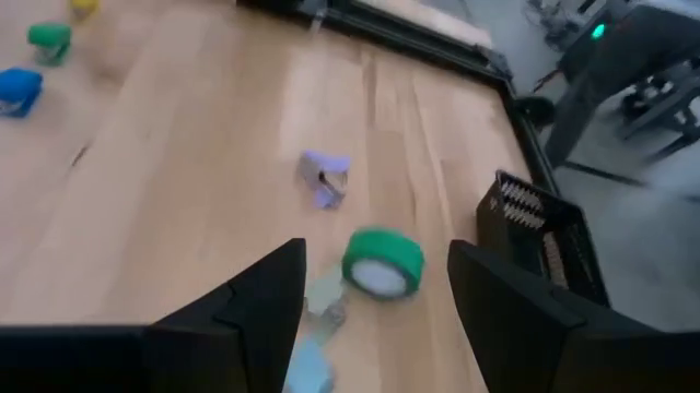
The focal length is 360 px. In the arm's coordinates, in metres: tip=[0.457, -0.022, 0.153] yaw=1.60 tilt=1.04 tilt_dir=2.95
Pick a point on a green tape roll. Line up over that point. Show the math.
Green tape roll: at (383, 258)
Where the gripper would land: (276, 363)
Error right in the image ≈ 0.060 m
Error up in the image ≈ 0.065 m
Image right, in the arm's axes = (cos(yaw), sin(yaw)) = (cos(1.60), sin(1.60)) = (-0.029, 1.000)
Image up, in the arm's axes = (-sin(yaw), cos(yaw)) = (-1.000, -0.029)
Move = error right × image right + error up × image up = 0.060 × (-0.029, 1.000) + 0.065 × (-1.000, -0.029) = (-0.067, 0.058) m
New position = tip + move = (0.457, -0.022) + (-0.067, 0.058) = (0.390, 0.036) m
Distance to move = √((-0.067)² + 0.058²) = 0.089 m
Lined up already (within 0.02 m)? 0.089 ≥ 0.02, so no
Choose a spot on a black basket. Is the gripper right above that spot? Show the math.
Black basket: at (533, 229)
Where the gripper would land: (276, 363)
Error right in the image ≈ 0.274 m
Error up in the image ≈ 0.158 m
Image right, in the arm's axes = (cos(yaw), sin(yaw)) = (cos(1.60), sin(1.60)) = (-0.029, 1.000)
Image up, in the arm's axes = (-sin(yaw), cos(yaw)) = (-1.000, -0.029)
Move = error right × image right + error up × image up = 0.274 × (-0.029, 1.000) + 0.158 × (-1.000, -0.029) = (-0.166, 0.269) m
New position = tip + move = (0.457, -0.022) + (-0.166, 0.269) = (0.291, 0.247) m
Distance to move = √((-0.166)² + 0.269²) = 0.316 m
Lined up (within 0.02 m)? 0.316 ≥ 0.02, so no
